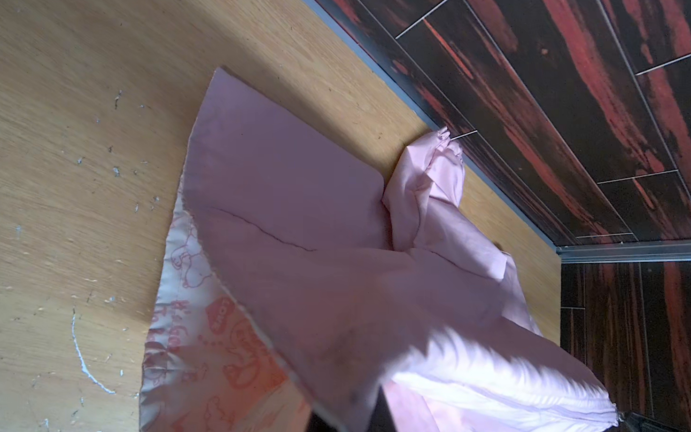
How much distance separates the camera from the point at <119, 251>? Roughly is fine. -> 11 inches from the camera.
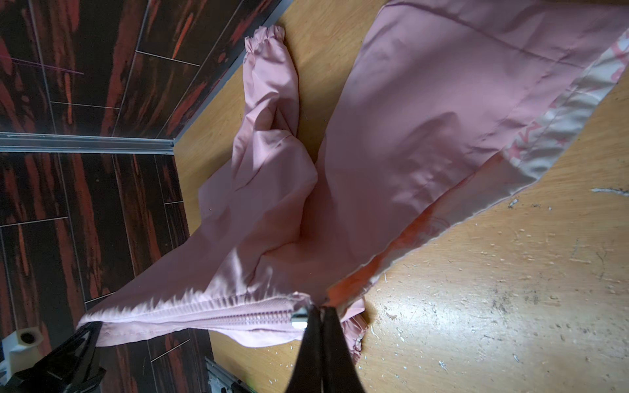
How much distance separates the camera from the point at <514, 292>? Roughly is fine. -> 8 inches from the camera.
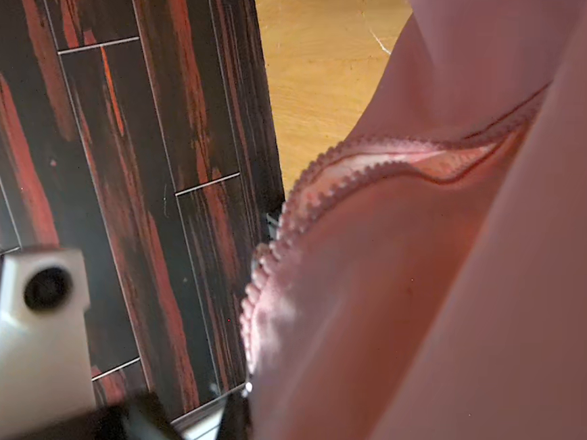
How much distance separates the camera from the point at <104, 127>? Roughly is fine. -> 24 inches from the camera.
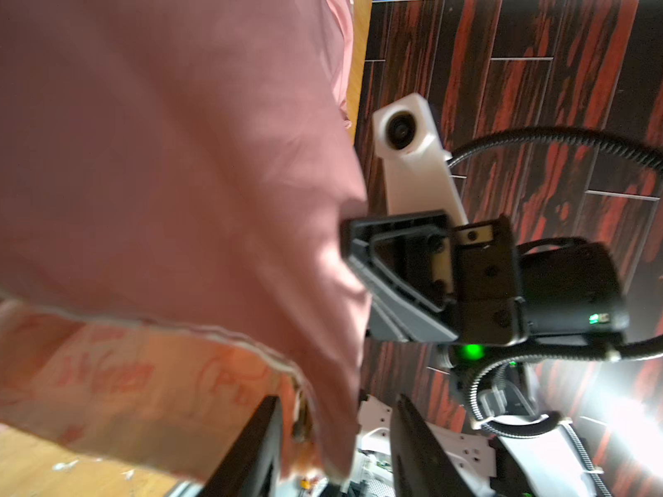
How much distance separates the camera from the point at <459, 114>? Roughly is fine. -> 24 inches from the camera.
